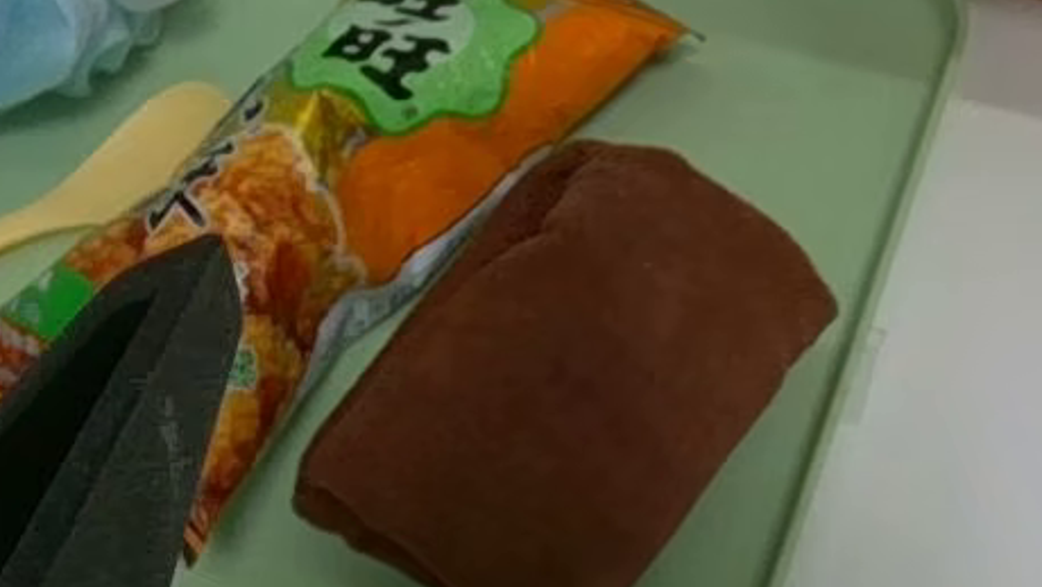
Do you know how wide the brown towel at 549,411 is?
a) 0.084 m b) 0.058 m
a
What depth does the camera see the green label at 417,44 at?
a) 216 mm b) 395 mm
b
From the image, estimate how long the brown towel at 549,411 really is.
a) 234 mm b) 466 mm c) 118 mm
c
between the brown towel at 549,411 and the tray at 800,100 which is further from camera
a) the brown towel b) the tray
b
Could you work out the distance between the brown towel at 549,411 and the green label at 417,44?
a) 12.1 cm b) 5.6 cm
a
